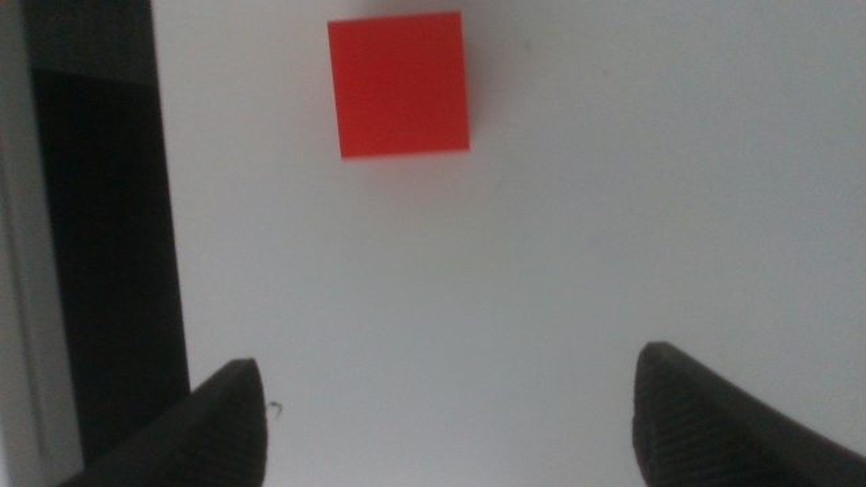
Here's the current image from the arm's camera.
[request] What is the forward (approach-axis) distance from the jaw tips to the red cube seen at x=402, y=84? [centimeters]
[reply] Roughly 12.8 cm ahead of the tips.
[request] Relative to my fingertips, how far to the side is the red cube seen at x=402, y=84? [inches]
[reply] Roughly 0.6 in to the left for the red cube seen at x=402, y=84.
